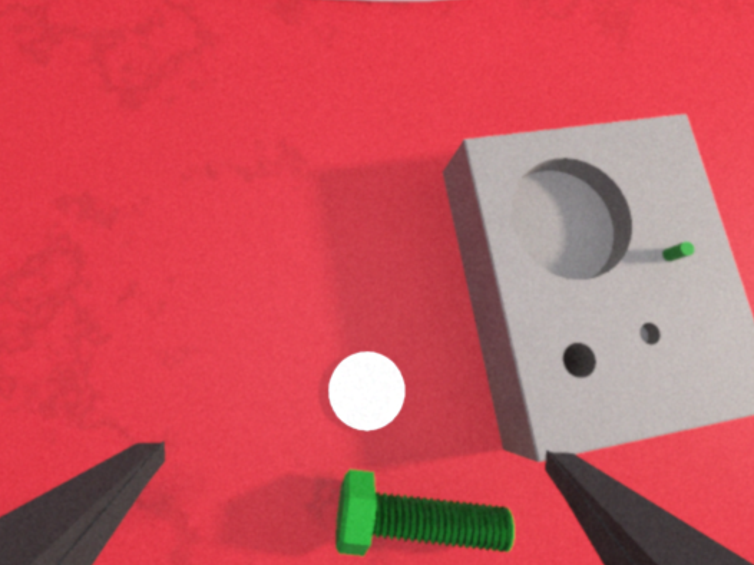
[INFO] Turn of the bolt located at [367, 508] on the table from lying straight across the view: 7°
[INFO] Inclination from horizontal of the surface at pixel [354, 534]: 0°
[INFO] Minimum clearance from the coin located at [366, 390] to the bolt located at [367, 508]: 0.5 in
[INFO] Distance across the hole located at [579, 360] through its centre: 0.4 in
